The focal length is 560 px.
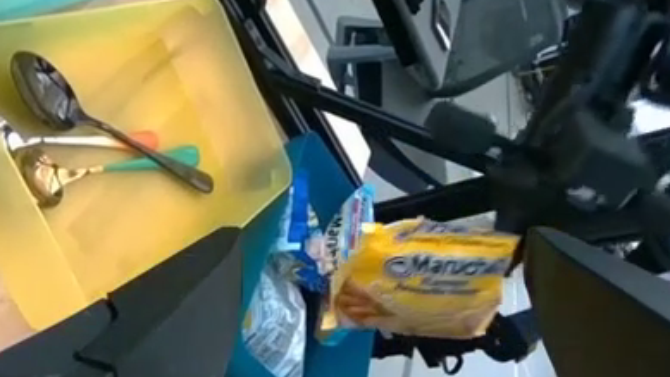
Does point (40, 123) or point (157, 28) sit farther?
point (157, 28)

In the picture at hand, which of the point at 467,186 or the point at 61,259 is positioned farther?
the point at 467,186

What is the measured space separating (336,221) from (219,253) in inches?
18.54

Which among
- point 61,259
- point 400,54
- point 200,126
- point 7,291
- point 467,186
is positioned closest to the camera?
point 61,259

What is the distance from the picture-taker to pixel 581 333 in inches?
3.48

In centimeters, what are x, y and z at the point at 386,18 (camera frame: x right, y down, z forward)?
(9.9, -32.9, 105.8)

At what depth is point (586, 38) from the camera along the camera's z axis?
0.367 meters

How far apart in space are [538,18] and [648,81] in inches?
66.26

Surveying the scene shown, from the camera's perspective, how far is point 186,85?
0.513 m

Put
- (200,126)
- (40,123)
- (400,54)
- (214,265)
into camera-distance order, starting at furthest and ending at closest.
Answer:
(400,54) → (200,126) → (40,123) → (214,265)

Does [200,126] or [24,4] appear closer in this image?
[24,4]

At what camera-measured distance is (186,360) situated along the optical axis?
78 millimetres

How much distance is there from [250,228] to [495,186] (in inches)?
7.82

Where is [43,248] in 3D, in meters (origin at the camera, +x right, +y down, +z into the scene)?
(-0.155, 0.032, 0.299)

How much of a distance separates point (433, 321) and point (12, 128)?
329 millimetres

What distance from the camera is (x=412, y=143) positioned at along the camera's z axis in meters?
0.616

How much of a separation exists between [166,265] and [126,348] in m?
0.025

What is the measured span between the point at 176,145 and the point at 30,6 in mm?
156

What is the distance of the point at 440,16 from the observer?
121.9cm

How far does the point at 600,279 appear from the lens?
8.2 cm

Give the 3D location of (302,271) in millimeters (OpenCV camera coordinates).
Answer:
(-30, 74, 511)

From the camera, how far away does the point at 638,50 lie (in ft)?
1.168

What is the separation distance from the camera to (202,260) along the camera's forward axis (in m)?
0.089
